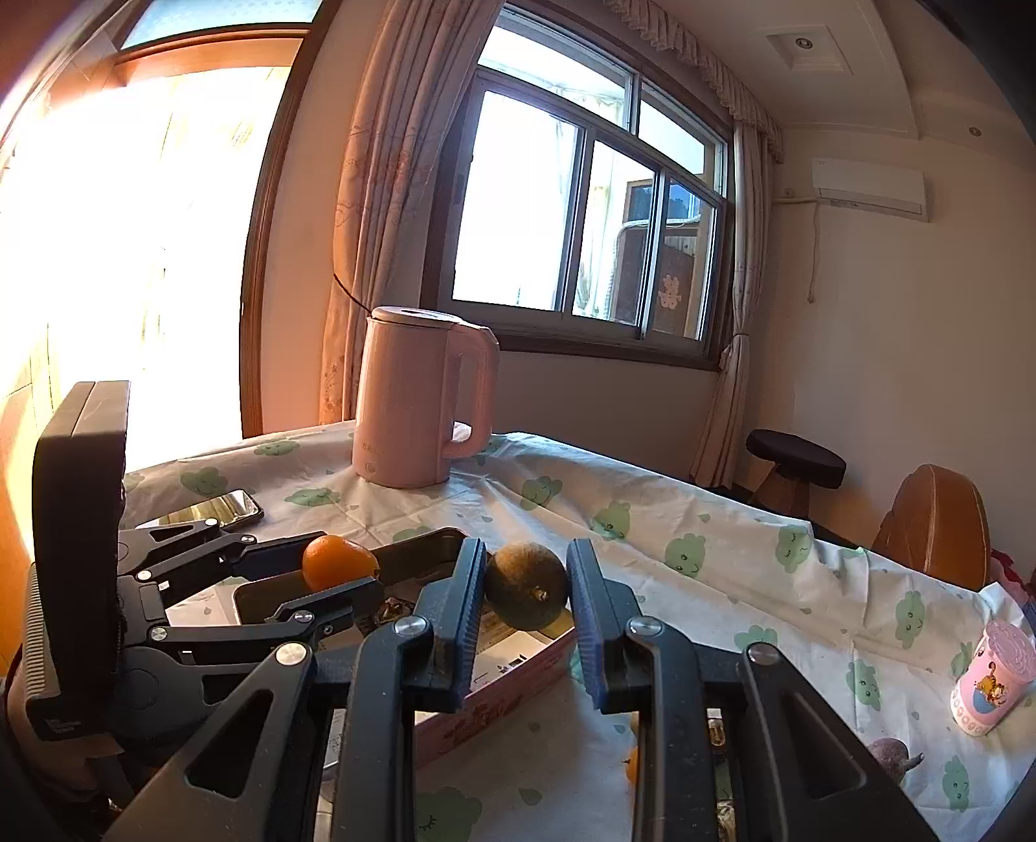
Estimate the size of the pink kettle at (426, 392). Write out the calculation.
Actual span ≈ 21.8 cm
Edges: (416, 487), (435, 311)
Span in the image = √((435 − 416)² + (487 − 311)²) = 177 px
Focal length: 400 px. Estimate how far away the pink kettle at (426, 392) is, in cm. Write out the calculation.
Distance from the camera = focal length × actual span / span in the image = 400 × 21.8 / 177 = 49.3 cm
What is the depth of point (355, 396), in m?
1.015
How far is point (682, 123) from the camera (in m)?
1.598
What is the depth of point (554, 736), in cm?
19.7
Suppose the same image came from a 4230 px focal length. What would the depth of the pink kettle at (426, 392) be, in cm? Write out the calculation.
Distance from the camera = focal length × actual span / span in the image = 4230 × 21.8 / 177 = 521.0 cm
